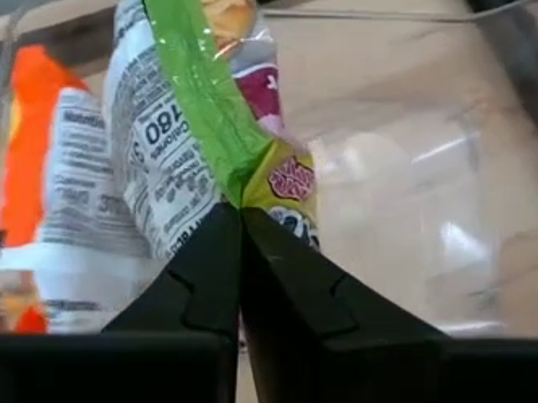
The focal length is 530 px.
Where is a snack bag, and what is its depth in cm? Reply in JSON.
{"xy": [193, 101], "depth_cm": 11.7}
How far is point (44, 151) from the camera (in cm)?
17.1
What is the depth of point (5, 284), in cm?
16.3
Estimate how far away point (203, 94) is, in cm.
11.7
